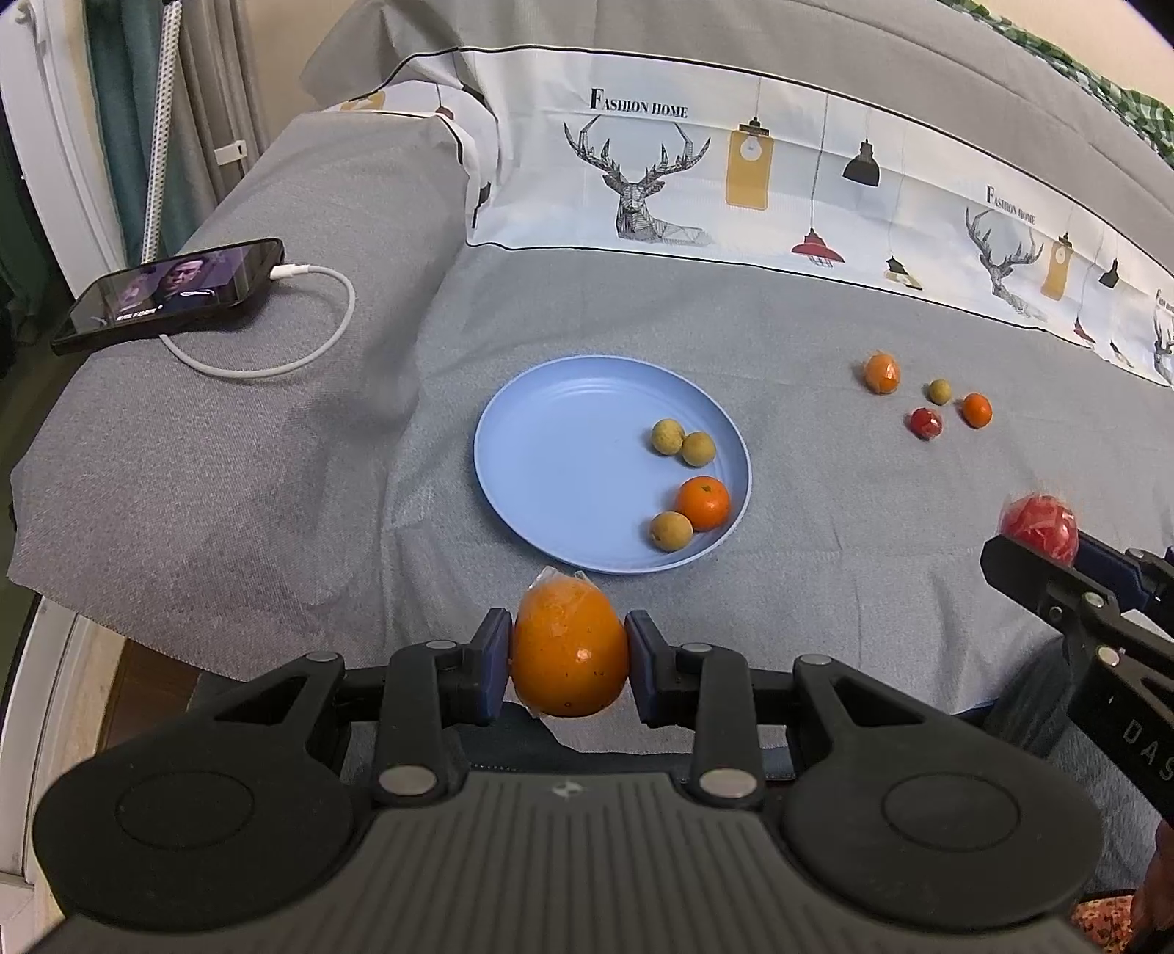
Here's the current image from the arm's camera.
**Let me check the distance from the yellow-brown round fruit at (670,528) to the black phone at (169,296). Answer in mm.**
347 millimetres

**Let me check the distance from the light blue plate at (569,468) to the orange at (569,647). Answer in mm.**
273 millimetres

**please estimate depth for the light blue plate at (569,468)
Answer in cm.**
39.6 centimetres

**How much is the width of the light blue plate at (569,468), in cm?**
20.0 centimetres

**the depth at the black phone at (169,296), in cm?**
23.8 centimetres

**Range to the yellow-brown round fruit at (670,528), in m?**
0.351 metres

